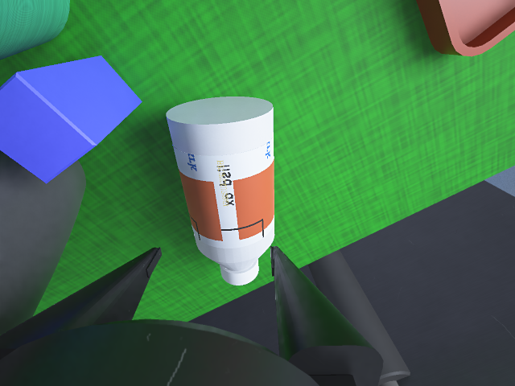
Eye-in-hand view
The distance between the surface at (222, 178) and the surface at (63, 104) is 68 millimetres.
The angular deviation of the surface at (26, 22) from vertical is 7°.
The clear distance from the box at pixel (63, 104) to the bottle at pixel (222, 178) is 18 millimetres.
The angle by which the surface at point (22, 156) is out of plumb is 90°.
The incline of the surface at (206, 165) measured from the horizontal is 21°.
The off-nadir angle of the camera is 33°.
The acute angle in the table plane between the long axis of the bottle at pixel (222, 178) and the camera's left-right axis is 87°.
